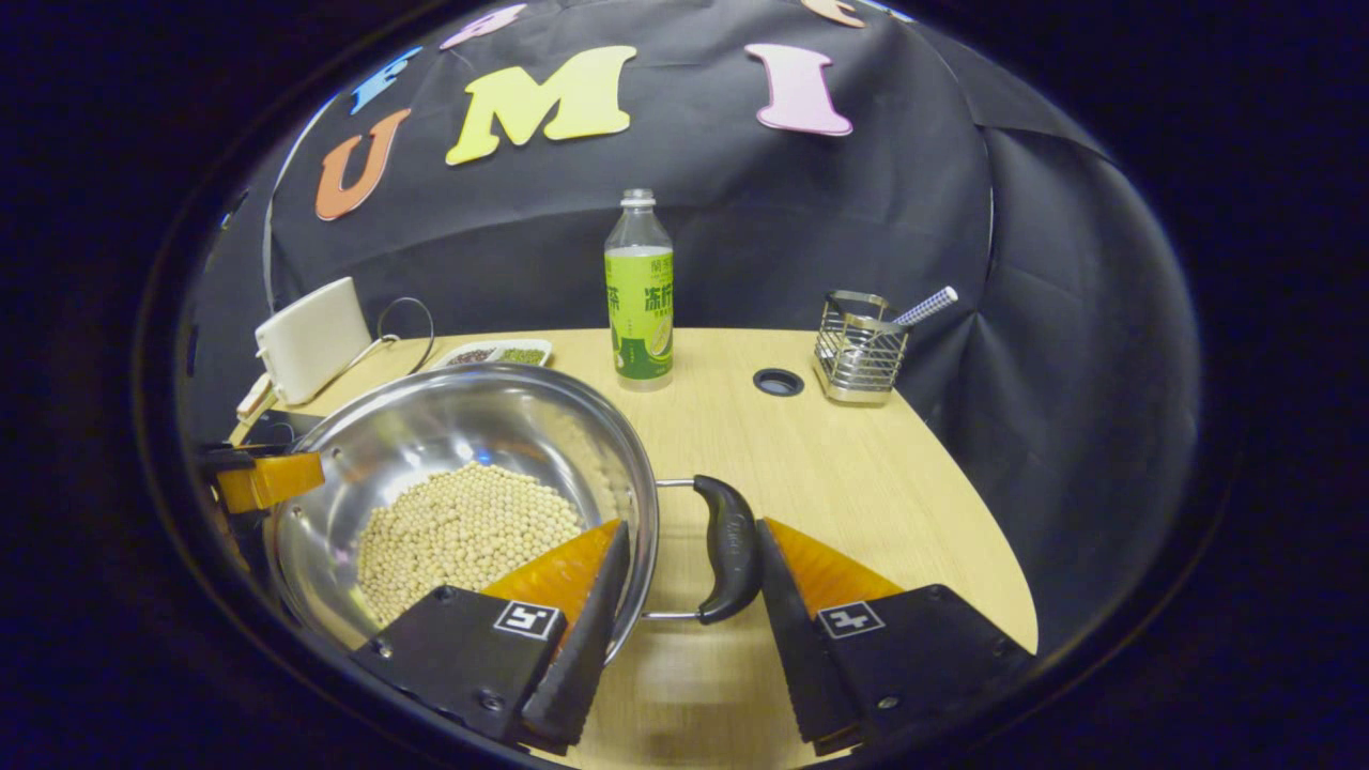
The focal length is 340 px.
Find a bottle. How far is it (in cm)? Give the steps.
Location: (640, 294)
Opposite edges: (605, 286), (673, 286)
Size in the image = 673 − 605 = 68 px
Physical size ≈ 6.1 cm
Depth = focal length × physical size ÷ size in the image = 340 × 6.1 ÷ 68 = 30.5 cm
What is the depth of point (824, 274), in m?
0.547
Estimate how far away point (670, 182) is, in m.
0.459
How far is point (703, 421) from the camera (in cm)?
30.1
